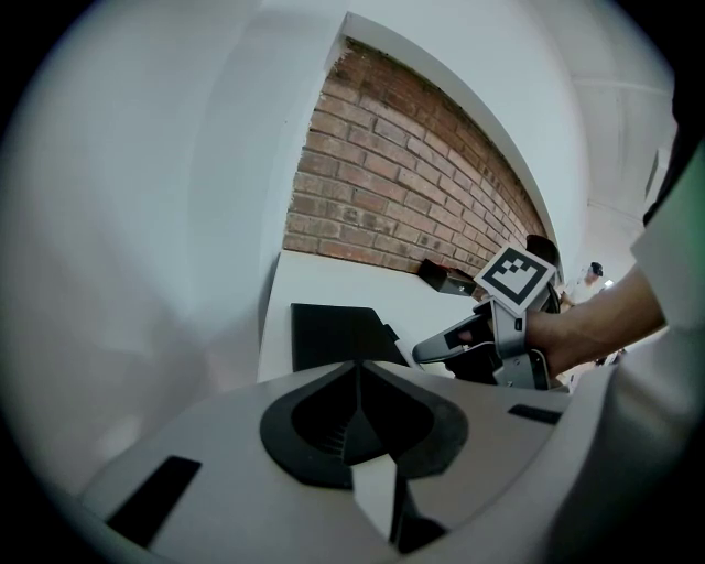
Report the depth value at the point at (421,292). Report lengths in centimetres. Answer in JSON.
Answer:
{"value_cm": 52.3}
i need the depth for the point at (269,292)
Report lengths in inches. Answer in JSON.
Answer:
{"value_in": 15.9}
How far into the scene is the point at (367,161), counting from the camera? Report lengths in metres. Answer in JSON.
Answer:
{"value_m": 0.435}
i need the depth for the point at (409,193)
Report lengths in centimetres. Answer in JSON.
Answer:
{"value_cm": 52.0}
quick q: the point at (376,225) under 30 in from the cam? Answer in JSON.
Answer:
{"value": true}
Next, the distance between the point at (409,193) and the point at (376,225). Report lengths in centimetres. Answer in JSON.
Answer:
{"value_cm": 16.3}
